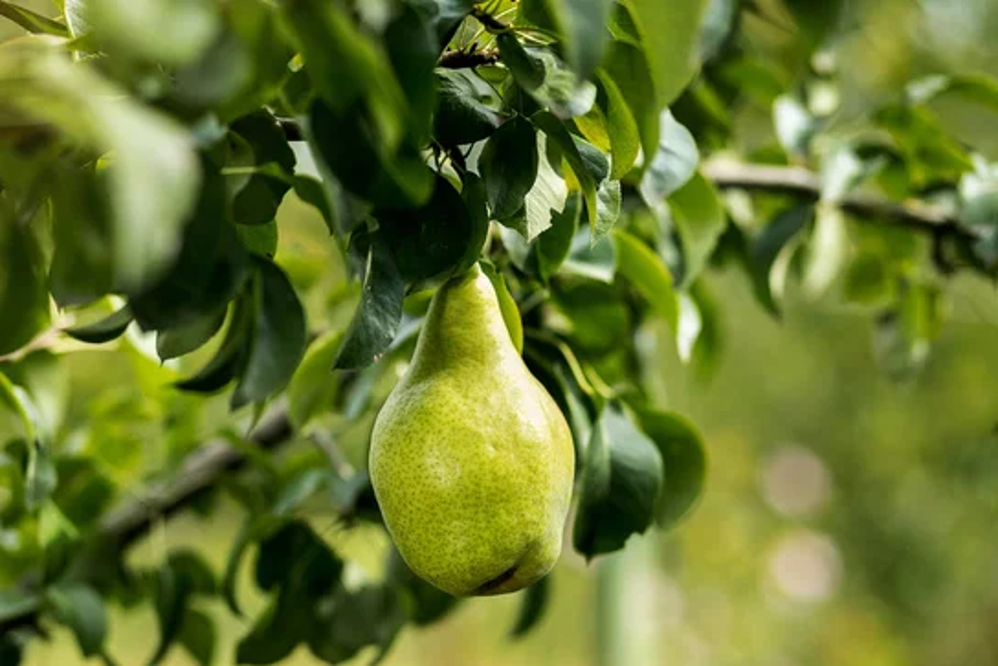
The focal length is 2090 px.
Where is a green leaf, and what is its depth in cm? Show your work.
Position in the image: (197, 266)
Endpoints: (166, 327), (224, 182)
Size in the image = √((224 - 166)² + (327 - 182)²) = 156 px
True size ≈ 4.3 cm
Distance = focal length × true size / size in the image = 2090 × 4.3 / 156 = 57.6 cm
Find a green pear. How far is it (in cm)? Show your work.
Position in the image: (474, 454)
Endpoints: (455, 277), (485, 593)
Size in the image = √((485 - 455)² + (593 - 277)²) = 317 px
True size ≈ 10.1 cm
Distance = focal length × true size / size in the image = 2090 × 10.1 / 317 = 66.6 cm
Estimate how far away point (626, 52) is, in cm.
61.6
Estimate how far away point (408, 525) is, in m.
0.66
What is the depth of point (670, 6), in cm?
53.2
